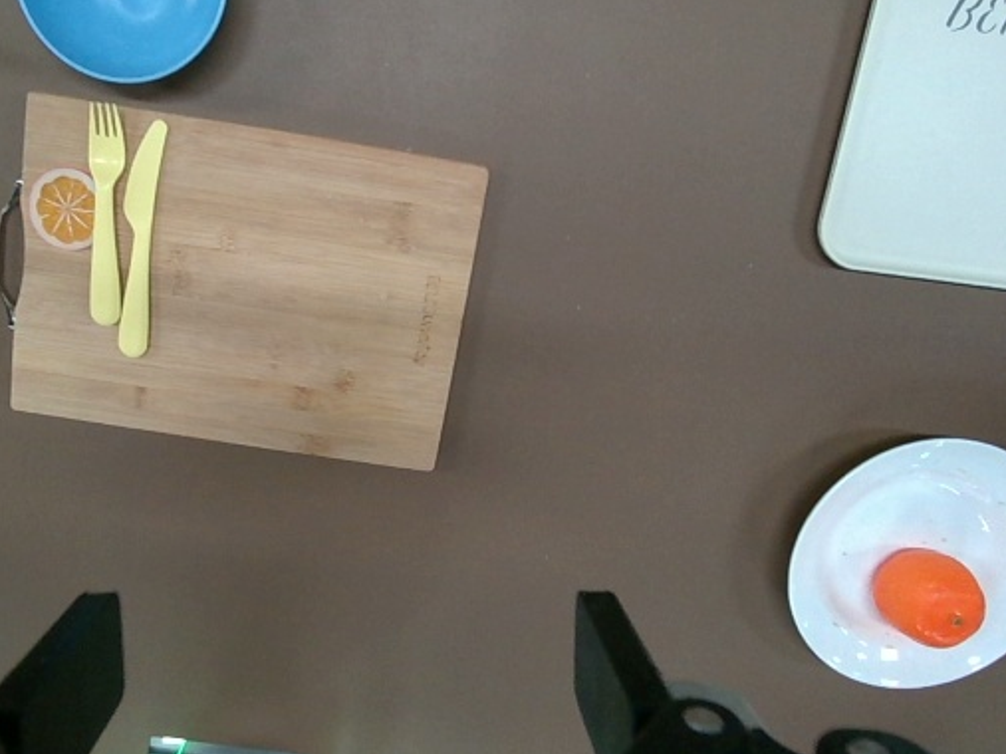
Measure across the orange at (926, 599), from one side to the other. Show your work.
True size: about 7.1 cm
Edges: (902, 632), (956, 561)
Size in pixels = sqrt((956 - 902)^2 + (632 - 561)^2) = 89 px
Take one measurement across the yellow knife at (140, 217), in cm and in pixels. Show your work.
True size: about 16.8 cm
Edges: (128, 356), (149, 126)
Size in pixels = sqrt((149 - 128)^2 + (356 - 126)^2) = 231 px
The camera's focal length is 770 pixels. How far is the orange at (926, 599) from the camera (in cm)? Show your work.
Distance = focal length * true size / size in pixels = 770 * 7.1 / 89 = 61.4 cm
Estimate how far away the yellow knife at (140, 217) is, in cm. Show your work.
Distance = focal length * true size / size in pixels = 770 * 16.8 / 231 = 56.0 cm
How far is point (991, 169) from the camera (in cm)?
57.2
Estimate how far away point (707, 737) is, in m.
0.099
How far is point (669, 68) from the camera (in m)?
0.552
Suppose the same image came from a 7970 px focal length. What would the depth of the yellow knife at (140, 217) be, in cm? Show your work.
Distance = focal length * true size / size in pixels = 7970 * 16.8 / 231 = 579.6 cm
